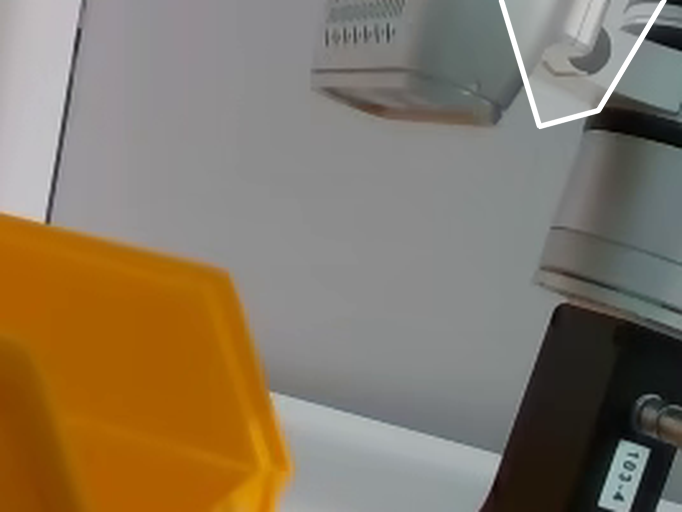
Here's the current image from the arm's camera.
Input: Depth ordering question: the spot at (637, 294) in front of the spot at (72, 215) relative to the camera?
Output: Yes.
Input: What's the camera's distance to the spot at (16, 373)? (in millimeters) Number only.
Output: 380
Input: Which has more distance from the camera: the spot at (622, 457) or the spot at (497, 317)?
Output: spot at (497, 317)
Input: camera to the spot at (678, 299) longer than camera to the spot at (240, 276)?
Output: No.
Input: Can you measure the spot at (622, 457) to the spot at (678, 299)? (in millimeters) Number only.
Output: 42
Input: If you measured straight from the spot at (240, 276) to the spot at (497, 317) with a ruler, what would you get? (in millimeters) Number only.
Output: 146
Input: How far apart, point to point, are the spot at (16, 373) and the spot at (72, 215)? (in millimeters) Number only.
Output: 516
